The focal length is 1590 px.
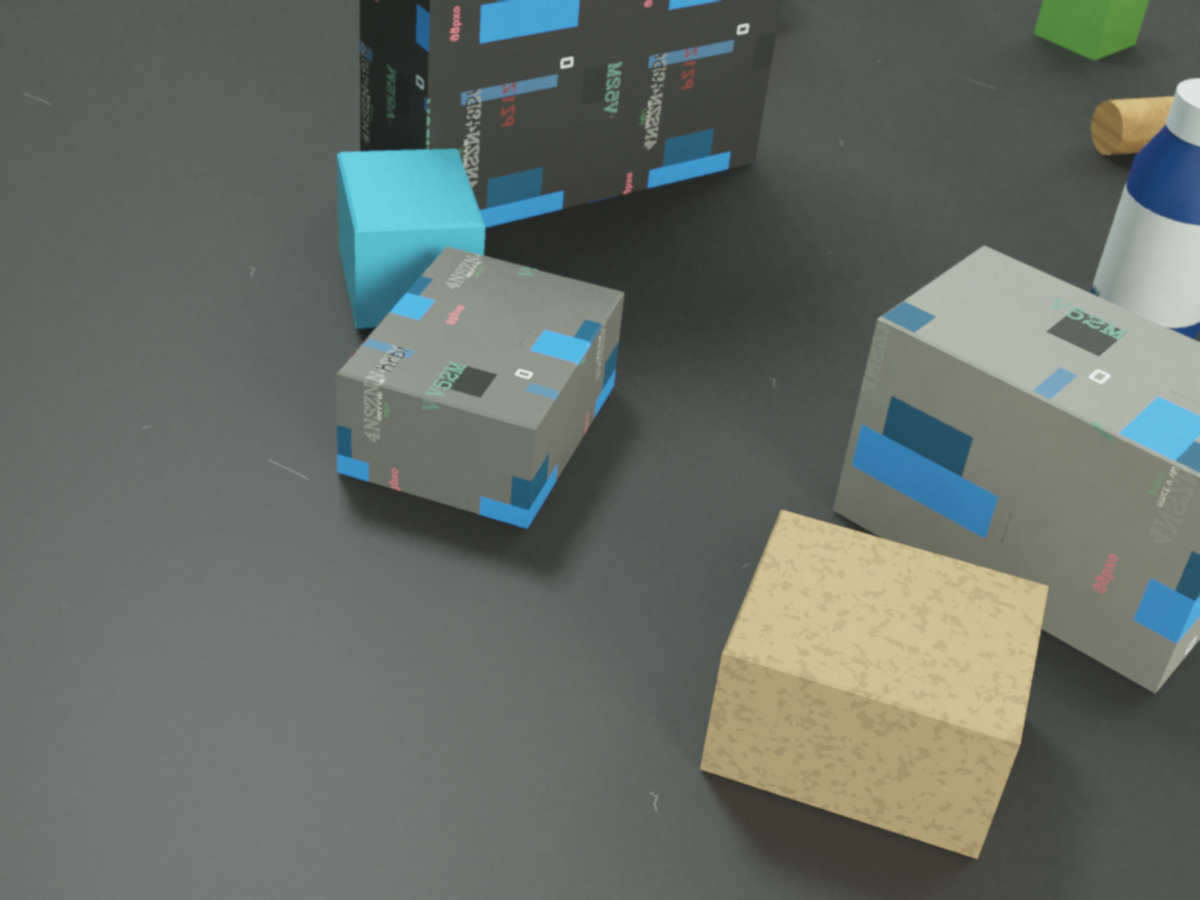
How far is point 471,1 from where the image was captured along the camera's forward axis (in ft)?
1.894

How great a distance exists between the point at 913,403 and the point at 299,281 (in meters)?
0.246

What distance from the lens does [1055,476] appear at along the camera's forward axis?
0.455 metres

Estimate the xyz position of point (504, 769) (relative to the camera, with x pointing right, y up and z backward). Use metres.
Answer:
(-0.025, -0.085, -0.422)

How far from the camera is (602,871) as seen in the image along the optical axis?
39.9cm

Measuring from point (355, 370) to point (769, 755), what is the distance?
17.5 cm

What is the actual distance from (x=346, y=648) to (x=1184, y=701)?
24.4 cm

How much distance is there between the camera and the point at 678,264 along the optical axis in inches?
24.95

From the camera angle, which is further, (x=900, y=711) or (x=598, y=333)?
(x=598, y=333)

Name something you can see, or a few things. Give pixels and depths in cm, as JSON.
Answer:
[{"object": "block", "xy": [400, 222], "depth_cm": 55.7}]

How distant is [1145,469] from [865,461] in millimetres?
93

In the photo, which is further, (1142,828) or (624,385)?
(624,385)

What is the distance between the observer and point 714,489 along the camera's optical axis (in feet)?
1.717

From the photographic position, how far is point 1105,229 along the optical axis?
0.688m

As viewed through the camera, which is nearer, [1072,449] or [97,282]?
[1072,449]

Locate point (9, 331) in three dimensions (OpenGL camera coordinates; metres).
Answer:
(-0.207, 0.042, -0.558)

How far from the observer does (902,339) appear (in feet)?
1.543

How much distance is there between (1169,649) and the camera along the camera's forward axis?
0.455m
